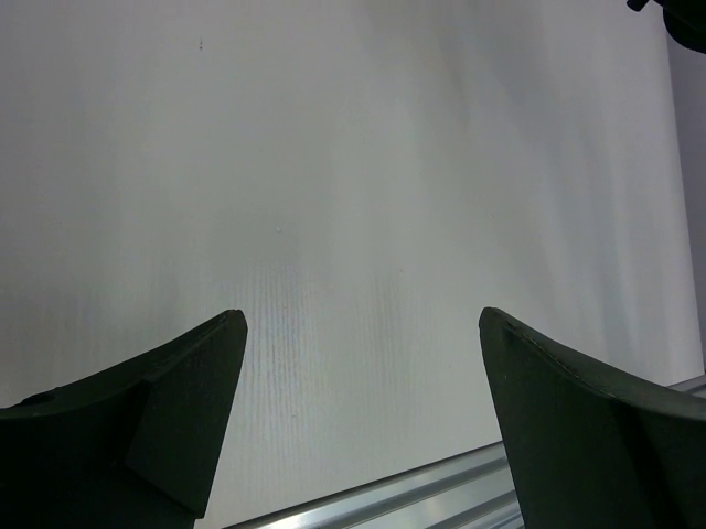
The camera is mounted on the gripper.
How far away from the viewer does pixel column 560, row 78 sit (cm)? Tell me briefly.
The z-distance from the camera to pixel column 560, row 78 is 48 centimetres.

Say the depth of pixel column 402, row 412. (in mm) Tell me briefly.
The estimated depth of pixel column 402, row 412 from the camera is 305 millimetres.

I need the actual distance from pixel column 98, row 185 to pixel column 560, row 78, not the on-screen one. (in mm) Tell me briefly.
As the crow flies, pixel column 98, row 185 to pixel column 560, row 78 is 480 millimetres.

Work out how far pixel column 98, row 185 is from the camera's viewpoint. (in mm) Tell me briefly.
Looking through the camera, pixel column 98, row 185 is about 211 millimetres away.

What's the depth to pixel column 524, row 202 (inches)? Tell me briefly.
Looking through the camera, pixel column 524, row 202 is about 16 inches away.

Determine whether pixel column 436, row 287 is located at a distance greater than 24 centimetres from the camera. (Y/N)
Y

